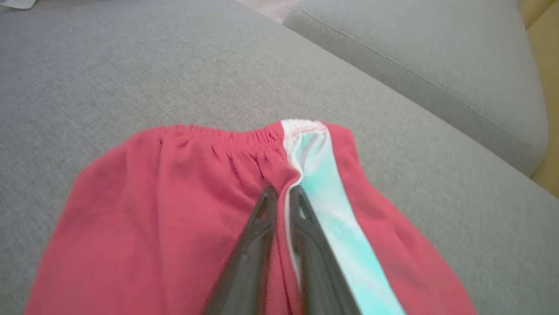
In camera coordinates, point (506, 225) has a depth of 0.158 m.
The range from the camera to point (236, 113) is 0.161 m.
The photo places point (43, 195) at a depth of 0.110 m.
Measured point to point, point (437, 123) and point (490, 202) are 0.099 m apart.
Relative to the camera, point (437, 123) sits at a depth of 0.228 m.
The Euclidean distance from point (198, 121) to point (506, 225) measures 0.244 m.
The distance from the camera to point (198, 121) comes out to 0.151 m.
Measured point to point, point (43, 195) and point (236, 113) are 0.122 m apart.
